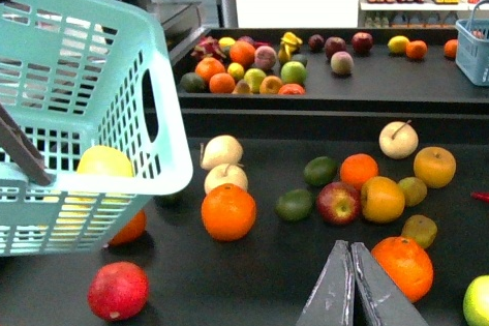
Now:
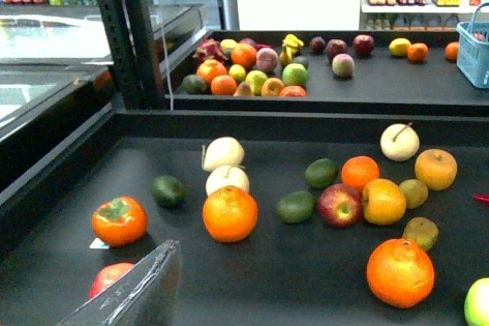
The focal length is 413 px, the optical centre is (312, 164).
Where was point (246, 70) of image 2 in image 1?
[244, 68]
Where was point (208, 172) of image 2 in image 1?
[206, 170]
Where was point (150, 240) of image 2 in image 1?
[148, 239]
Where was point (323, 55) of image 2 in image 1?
[321, 53]
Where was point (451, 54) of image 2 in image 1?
[450, 51]
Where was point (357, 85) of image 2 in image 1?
[355, 82]
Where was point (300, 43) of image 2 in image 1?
[298, 41]
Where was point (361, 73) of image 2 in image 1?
[359, 71]
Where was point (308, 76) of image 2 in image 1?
[307, 73]
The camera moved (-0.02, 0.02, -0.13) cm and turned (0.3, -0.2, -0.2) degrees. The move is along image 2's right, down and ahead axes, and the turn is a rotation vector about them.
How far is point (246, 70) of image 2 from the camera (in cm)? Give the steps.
Match in image 1: (244, 68)
Lens distortion: small
With the camera's turn undone = (244, 68) rotated by (-0.3, 0.2, 0.2) degrees = (246, 70)
Disparity in x = 246 − 246 = 0 px, too small to triangulate
Depth ≈ 147.8 cm
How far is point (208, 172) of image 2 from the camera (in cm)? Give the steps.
Match in image 1: (206, 170)
Lens distortion: small
With the camera's turn undone = (206, 170) rotated by (-0.3, 0.2, 0.2) degrees = (208, 172)
Disparity in x = 208 − 208 = 0 px, too small to triangulate
Depth ≈ 92.0 cm
